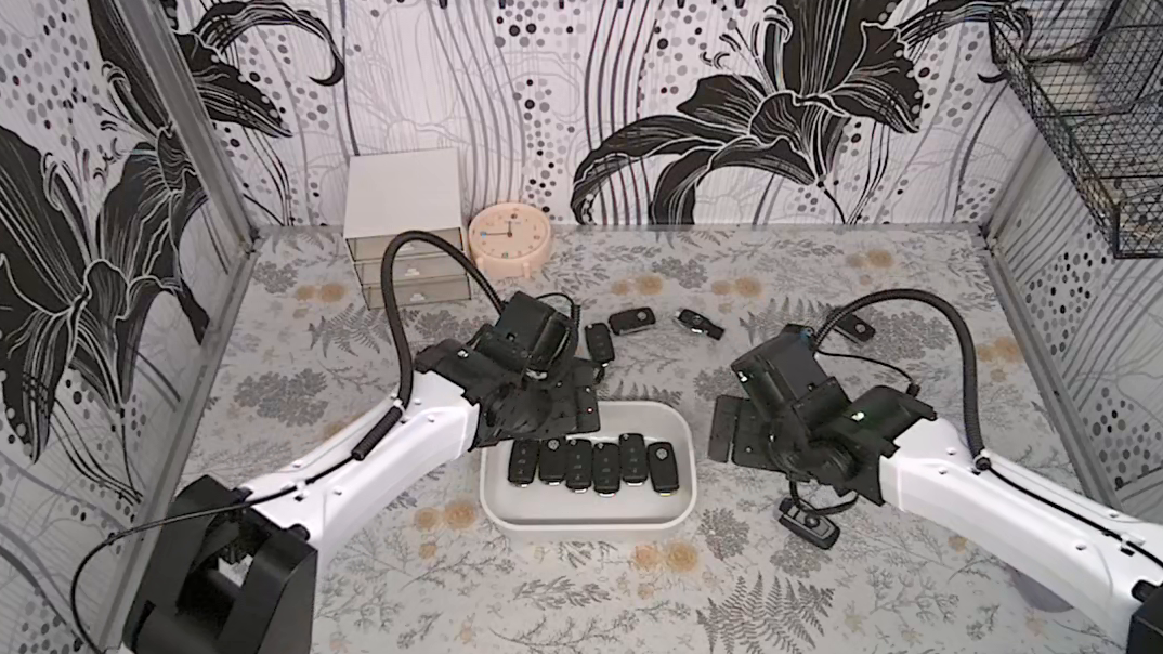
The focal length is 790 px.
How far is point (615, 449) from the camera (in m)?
0.975
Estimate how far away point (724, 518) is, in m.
0.935
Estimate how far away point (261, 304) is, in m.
1.151
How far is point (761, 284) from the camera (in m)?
1.169
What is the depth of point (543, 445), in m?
0.979
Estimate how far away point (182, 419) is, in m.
1.081
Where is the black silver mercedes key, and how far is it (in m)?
(690, 316), 1.110 m
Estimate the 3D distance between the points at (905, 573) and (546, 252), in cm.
63.7
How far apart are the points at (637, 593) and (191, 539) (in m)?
0.545
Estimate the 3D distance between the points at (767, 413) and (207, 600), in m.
0.446
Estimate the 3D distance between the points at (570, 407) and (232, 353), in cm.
55.4
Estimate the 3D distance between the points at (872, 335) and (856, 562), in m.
0.334
